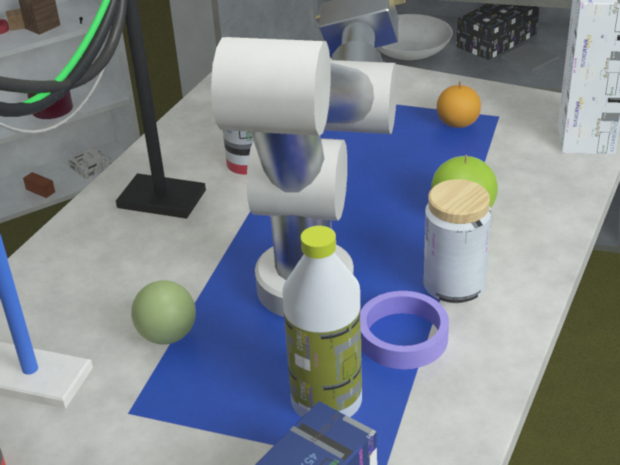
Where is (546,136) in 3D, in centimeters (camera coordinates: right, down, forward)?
(31.6, -12.8, 136.3)

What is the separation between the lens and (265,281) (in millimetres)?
1094

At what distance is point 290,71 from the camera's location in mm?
852

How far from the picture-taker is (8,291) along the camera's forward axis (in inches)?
37.85

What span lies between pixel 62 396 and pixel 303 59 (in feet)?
1.354

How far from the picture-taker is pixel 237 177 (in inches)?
51.92

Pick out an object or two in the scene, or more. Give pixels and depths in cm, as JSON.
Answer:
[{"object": "bottle", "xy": [322, 328], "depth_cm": 90.1}, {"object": "jar", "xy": [456, 241], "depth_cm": 104.7}]

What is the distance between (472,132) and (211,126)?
1.180ft

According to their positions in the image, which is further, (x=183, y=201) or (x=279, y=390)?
(x=183, y=201)

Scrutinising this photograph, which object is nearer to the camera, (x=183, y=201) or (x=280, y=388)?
(x=280, y=388)

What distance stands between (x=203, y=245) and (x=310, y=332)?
0.335 metres

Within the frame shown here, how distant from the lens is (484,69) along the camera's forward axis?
7.544 ft

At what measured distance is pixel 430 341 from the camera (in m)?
1.025

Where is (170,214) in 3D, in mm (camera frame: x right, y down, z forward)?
(-171, -22, 1253)

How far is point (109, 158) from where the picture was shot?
279.0 cm

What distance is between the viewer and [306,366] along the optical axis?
934mm

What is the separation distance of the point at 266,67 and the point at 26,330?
365mm

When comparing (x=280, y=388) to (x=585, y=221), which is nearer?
(x=280, y=388)
